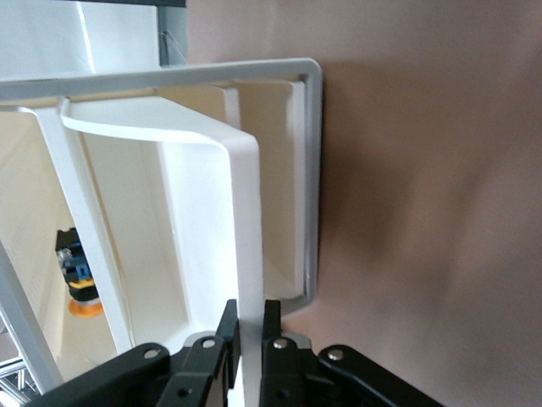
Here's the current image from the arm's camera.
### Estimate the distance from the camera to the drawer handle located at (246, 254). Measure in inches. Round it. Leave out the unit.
5

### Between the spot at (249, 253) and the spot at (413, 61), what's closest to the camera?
spot at (249, 253)

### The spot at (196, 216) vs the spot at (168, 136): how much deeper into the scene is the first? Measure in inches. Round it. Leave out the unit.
3

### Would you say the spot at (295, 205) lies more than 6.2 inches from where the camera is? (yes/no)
Yes.

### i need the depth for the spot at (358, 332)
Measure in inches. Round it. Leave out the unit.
13

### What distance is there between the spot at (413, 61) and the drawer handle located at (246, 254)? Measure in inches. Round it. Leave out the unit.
7

